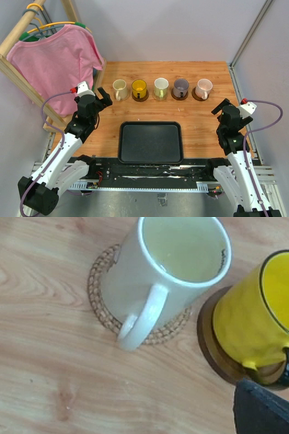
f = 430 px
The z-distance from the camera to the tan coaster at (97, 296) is 401 mm.
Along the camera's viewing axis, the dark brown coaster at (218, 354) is 422 mm out.
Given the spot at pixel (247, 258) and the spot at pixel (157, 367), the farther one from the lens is the spot at pixel (247, 258).
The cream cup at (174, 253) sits 401 mm from the camera.
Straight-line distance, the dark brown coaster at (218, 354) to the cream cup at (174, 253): 106 mm.
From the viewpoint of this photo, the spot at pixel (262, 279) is 363 mm away.
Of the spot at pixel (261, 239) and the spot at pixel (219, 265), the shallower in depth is the spot at pixel (219, 265).
